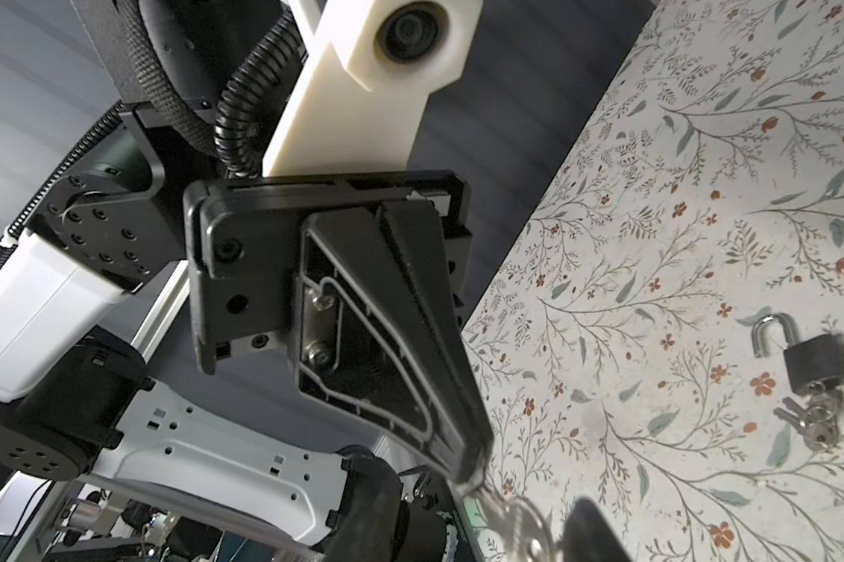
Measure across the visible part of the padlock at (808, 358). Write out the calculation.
True size: about 6.6 cm
Opposite edges: (765, 315), (836, 386)
Size in the image = sqrt((836 - 765)^2 + (386 - 315)^2) = 100 px
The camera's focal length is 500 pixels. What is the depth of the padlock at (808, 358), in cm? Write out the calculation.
Distance from the camera = focal length * true size / size in the image = 500 * 6.6 / 100 = 33.0 cm
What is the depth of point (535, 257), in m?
0.69
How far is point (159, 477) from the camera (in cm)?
40.2
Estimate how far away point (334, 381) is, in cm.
16.5
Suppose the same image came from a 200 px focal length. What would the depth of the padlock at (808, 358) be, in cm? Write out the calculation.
Distance from the camera = focal length * true size / size in the image = 200 * 6.6 / 100 = 13.2 cm
